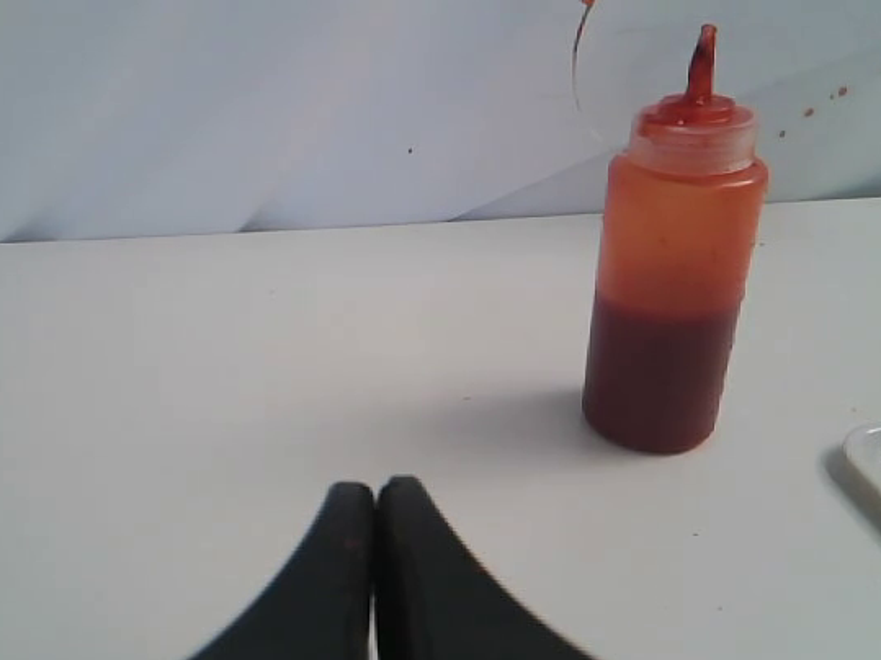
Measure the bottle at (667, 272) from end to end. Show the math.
Physical size ≈ 19.9 cm
Opposite edges: (629, 448), (715, 54)
Size in the image = sqrt((715 - 629)^2 + (448 - 54)^2) = 403 px
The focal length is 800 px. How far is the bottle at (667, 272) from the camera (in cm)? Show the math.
Depth = focal length * physical size / size in the image = 800 * 19.9 / 403 = 39.5 cm
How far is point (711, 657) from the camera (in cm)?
32.2
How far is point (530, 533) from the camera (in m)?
0.38
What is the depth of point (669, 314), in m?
0.39
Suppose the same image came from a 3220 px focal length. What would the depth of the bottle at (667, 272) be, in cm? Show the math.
Depth = focal length * physical size / size in the image = 3220 * 19.9 / 403 = 159.0 cm
